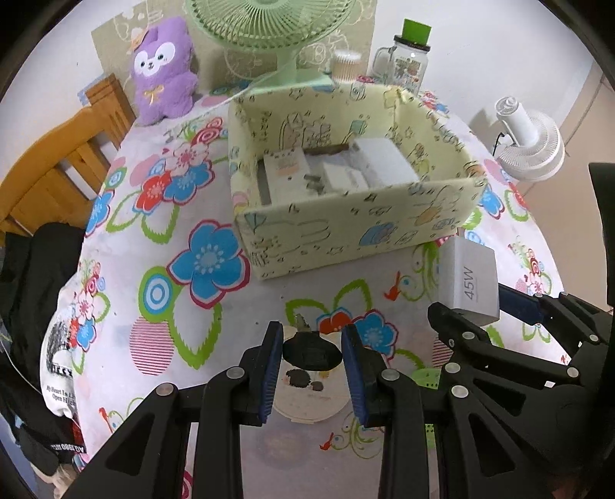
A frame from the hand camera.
Could you figure out which of the surface at (315, 89) and the surface at (136, 251) is farther away? Reply in plain English. Answer: The surface at (136, 251) sits farther back.
What's the z-distance of the surface at (329, 245) from the camera? Give it in centimetres. Reply in plain English. Answer: 17.0cm or so.
Which is at less depth: the surface at (346, 230) or the surface at (265, 110)? Reply in plain English. Answer: The closer one is the surface at (346, 230).
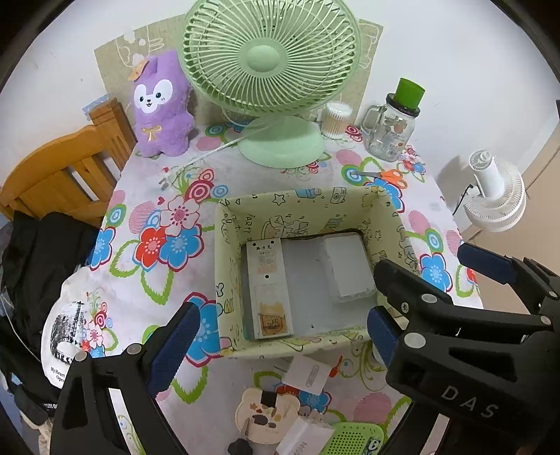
Could you figure out which of the surface at (429, 135) and the surface at (375, 190) is farther away? Reply in plain English. Answer: The surface at (429, 135) sits farther back.
What's the z-distance of the surface at (342, 310) from the camera? Give it in centimetres. Reply in plain English. Answer: 25.5cm or so.
Which is at less depth: the surface at (347, 164) or the surface at (307, 367)? Reply in plain English. Answer: The closer one is the surface at (307, 367).
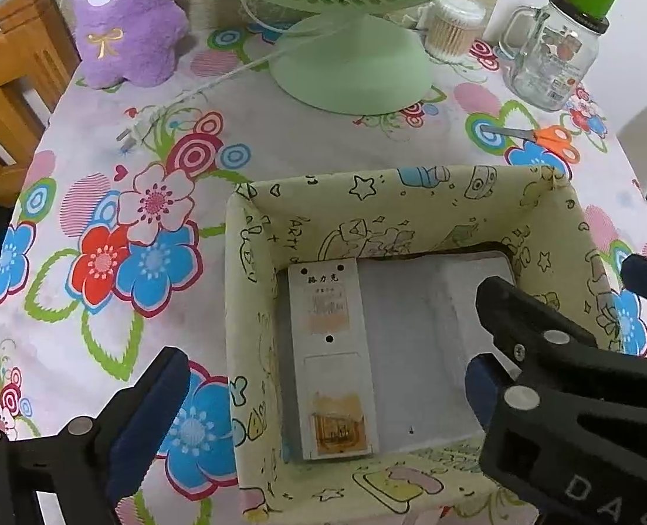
Could you figure out which of the surface at (480, 345) and the surface at (220, 302) is farther away? Reply in plain English. Answer: The surface at (220, 302) sits farther back.
What's the z-distance of the surface at (505, 186) from the camera? Give it in centimetres. Reply in plain English. Answer: 17.9cm or so.
Which is at less depth: the surface at (106, 173) or the surface at (264, 338)? Reply in plain English. Answer: The closer one is the surface at (264, 338).
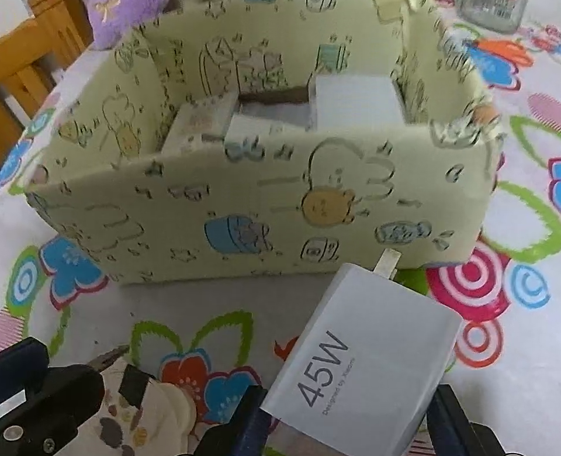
Could you figure out which of the surface at (481, 379) and the surface at (122, 171) is farther away? Reply in plain English. Answer: The surface at (481, 379) sits farther back.
What's the z-distance of the surface at (256, 101) from the camera? Give it in centimetres. Reply in plain English. Answer: 26.8cm or so.
Which is at less depth: the surface at (365, 425) or the surface at (89, 430)? Reply in plain English. Answer: The closer one is the surface at (365, 425).
